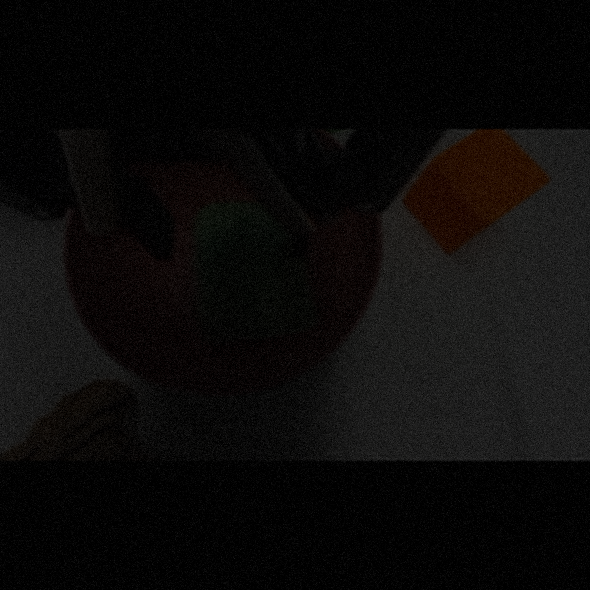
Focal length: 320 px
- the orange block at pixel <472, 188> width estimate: 5.2 cm
